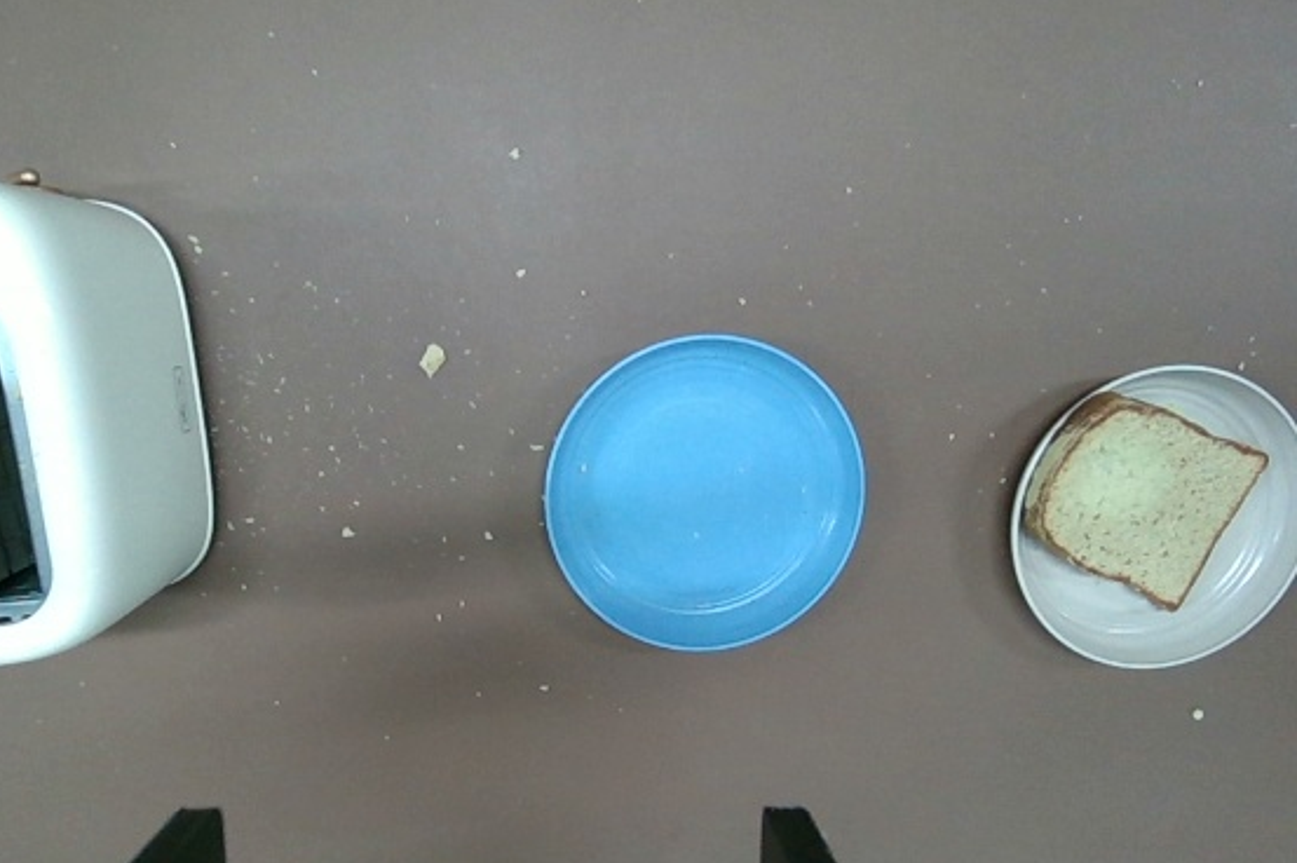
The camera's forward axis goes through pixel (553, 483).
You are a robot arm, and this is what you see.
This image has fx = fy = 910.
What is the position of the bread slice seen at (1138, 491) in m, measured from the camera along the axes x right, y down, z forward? (0.366, 0.004, 0.564)
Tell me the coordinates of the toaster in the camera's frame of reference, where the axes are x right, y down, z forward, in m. (-0.231, -0.079, 0.395)
